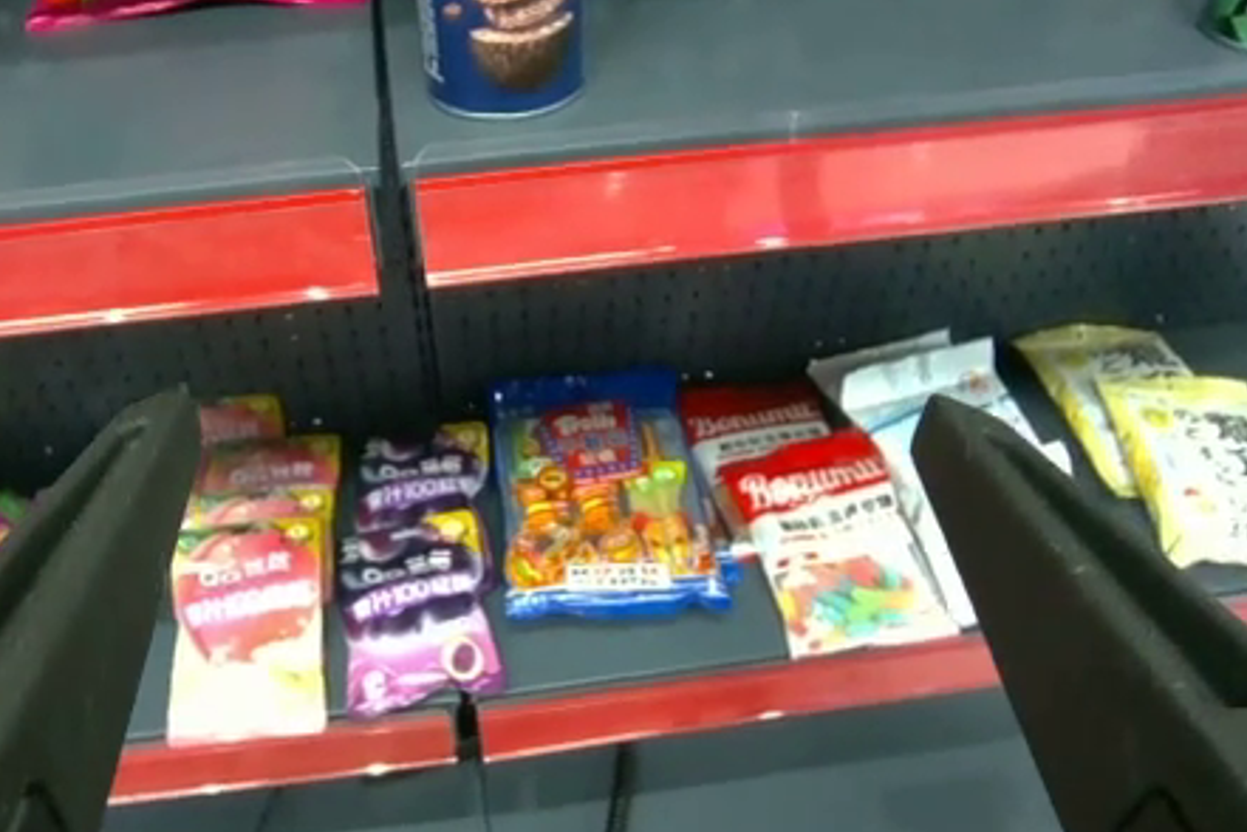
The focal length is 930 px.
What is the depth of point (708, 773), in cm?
103.8
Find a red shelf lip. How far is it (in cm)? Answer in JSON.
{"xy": [937, 179], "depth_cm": 36.4}
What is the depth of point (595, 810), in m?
1.010
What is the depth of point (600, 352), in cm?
82.3
